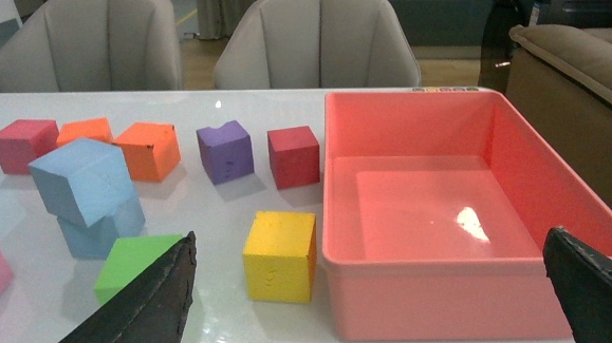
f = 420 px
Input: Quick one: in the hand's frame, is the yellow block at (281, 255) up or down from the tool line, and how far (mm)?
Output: 199mm down.
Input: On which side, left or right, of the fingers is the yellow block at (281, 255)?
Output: Left.
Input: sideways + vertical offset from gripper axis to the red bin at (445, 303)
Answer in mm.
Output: 92mm right; 203mm down.
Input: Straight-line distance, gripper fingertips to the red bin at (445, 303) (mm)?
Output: 269mm.
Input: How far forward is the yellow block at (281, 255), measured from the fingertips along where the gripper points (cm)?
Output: 19.9cm.
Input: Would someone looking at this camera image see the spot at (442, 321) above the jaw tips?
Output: No.
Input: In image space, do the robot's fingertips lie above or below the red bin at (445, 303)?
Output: Above.
